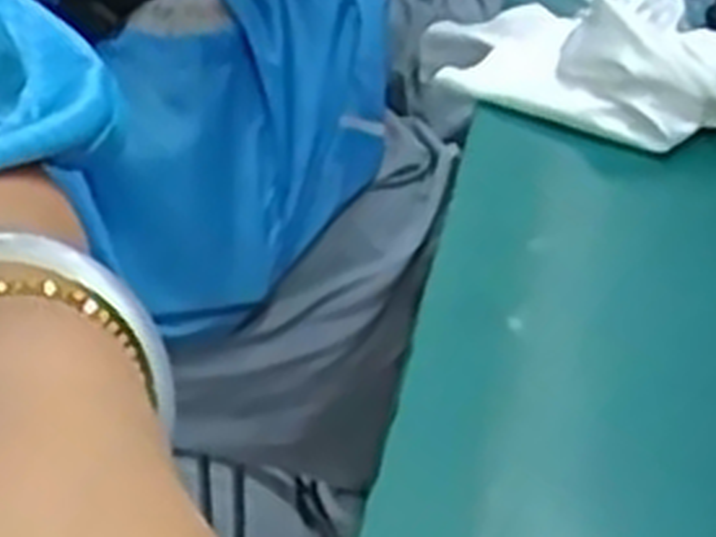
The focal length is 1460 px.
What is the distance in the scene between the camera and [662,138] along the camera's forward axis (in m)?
0.522

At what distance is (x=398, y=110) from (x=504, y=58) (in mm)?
273

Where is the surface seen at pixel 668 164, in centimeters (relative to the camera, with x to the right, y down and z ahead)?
(11.4, -3.8, 53.0)

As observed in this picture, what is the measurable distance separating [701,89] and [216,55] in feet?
0.948

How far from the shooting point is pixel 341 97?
79.7 cm

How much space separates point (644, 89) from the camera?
0.517 meters

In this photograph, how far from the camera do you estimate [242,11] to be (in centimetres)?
75.5

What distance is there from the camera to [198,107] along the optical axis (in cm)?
74.1

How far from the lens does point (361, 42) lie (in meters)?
0.810

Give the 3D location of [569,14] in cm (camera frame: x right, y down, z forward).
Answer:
(8.3, -10.0, 56.3)

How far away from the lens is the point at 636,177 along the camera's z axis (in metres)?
0.531

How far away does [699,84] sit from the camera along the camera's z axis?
51.9 cm

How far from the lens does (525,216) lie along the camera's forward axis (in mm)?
498

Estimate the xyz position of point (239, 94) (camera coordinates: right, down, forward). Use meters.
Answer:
(-0.060, -0.089, 0.746)
